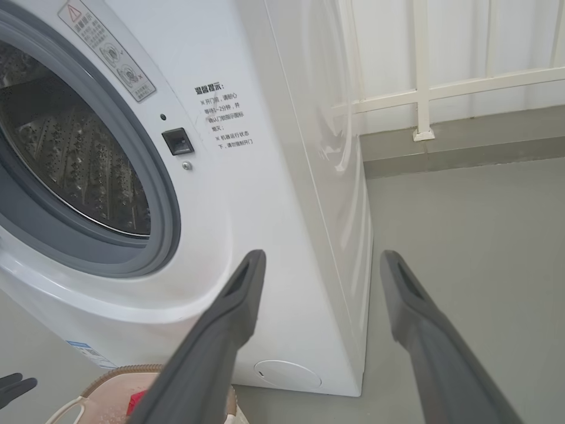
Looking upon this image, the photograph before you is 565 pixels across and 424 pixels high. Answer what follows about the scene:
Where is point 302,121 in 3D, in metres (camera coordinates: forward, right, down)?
(0.251, 0.018, -0.079)

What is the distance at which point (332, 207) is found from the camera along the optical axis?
33.7cm

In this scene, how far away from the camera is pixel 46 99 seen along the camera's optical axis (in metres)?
0.52

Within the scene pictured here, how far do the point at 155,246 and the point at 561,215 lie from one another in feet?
2.75

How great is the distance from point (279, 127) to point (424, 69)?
0.79m

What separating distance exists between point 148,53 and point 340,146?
0.27m

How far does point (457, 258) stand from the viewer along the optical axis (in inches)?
23.49

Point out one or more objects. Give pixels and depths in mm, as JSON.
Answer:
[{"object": "white railing", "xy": [425, 88], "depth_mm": 818}]

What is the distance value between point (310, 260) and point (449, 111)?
0.91 metres

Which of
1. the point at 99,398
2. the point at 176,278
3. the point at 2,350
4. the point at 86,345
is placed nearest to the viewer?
the point at 176,278

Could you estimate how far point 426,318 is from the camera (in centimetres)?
6.4

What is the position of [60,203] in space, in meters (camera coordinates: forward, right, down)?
(0.476, -0.347, -0.013)

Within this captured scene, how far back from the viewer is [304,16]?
27.4 centimetres

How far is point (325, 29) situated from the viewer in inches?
13.88

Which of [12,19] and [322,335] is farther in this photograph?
[322,335]

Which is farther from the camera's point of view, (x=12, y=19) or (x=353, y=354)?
(x=353, y=354)

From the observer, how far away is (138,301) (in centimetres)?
44.4

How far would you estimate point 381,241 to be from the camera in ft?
2.34
